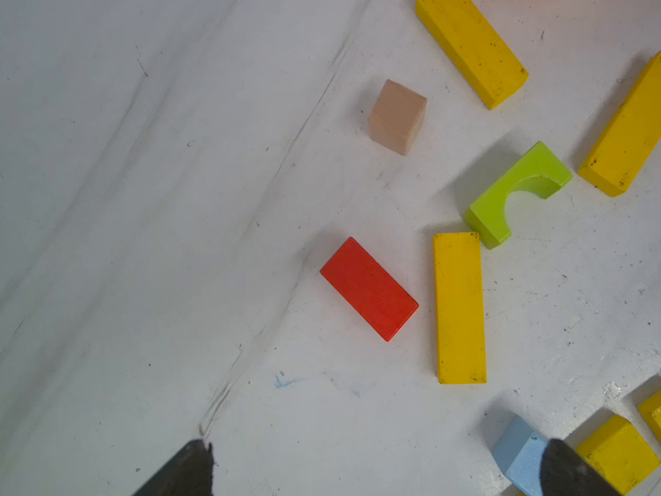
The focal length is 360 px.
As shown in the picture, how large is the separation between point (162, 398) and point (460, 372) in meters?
0.205

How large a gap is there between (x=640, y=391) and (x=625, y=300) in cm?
5.5

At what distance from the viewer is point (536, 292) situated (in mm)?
232

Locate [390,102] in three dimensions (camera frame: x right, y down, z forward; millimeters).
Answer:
(40, -87, 230)

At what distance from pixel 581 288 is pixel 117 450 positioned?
335 millimetres

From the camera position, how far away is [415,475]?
0.232m

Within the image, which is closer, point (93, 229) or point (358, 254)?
point (358, 254)

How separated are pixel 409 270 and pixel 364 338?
0.054 m

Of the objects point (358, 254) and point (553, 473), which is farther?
point (358, 254)

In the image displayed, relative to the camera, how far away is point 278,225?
263mm

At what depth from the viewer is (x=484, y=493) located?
0.224m

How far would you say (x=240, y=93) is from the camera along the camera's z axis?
278 millimetres

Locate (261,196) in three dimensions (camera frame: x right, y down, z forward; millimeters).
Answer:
(-48, -35, 267)

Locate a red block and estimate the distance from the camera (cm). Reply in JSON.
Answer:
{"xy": [369, 289], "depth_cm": 22.1}

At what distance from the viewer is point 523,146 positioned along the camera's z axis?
0.242 metres

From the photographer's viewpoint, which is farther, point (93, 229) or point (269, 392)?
point (93, 229)

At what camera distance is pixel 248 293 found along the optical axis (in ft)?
0.859

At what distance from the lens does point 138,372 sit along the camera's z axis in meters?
0.269
